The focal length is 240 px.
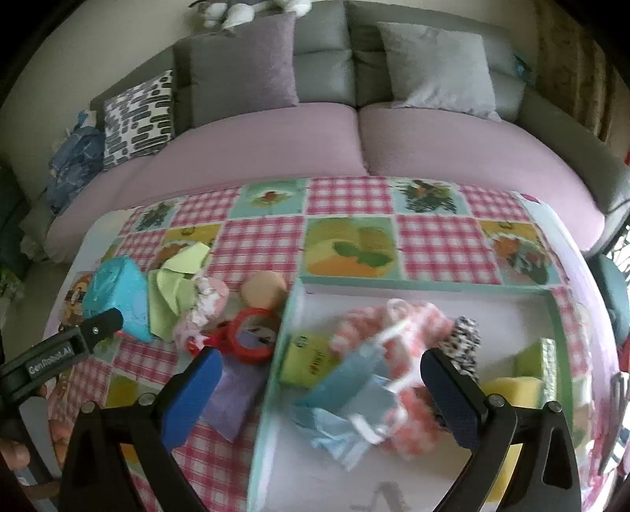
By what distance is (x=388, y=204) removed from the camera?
0.32 metres

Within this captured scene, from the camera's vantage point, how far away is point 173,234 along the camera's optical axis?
341 millimetres

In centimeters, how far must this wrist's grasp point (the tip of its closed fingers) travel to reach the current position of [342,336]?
5.0

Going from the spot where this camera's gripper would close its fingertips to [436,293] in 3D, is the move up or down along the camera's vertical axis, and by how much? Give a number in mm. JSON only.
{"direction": "up", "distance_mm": 22}

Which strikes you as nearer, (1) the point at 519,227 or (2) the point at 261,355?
(2) the point at 261,355

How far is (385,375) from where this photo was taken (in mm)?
146

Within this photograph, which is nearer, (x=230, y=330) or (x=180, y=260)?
(x=230, y=330)

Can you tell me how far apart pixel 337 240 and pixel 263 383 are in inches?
7.18

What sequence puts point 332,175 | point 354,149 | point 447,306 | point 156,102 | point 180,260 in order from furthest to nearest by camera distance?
point 156,102
point 354,149
point 332,175
point 180,260
point 447,306

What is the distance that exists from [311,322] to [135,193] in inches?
24.49

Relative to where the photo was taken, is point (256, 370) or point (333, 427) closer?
point (333, 427)

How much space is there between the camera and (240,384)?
0.619 ft

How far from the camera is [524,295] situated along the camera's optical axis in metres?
0.19

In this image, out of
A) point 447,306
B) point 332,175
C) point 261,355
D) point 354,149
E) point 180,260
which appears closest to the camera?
point 261,355

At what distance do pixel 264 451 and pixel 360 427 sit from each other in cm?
9.6

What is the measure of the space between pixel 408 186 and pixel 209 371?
35.3 cm

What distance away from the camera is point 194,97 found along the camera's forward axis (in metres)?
0.59

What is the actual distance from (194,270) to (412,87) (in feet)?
2.50

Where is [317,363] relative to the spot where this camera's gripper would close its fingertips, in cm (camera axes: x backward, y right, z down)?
(-5.6, -0.3, 3.2)

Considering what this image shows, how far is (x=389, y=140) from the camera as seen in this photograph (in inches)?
18.27

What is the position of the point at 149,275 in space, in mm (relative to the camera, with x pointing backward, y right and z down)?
(-237, -203, -3)

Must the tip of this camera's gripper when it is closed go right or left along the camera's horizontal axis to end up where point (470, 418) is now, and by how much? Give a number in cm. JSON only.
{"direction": "right", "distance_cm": 4.9}

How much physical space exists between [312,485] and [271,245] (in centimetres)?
26.7

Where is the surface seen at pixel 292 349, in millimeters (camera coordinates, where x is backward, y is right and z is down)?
(-195, -22, 59)

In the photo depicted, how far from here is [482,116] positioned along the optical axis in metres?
0.52

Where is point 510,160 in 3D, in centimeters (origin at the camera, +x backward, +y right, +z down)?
(-38.4, 44.7, -27.4)

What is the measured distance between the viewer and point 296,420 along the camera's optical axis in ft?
0.52
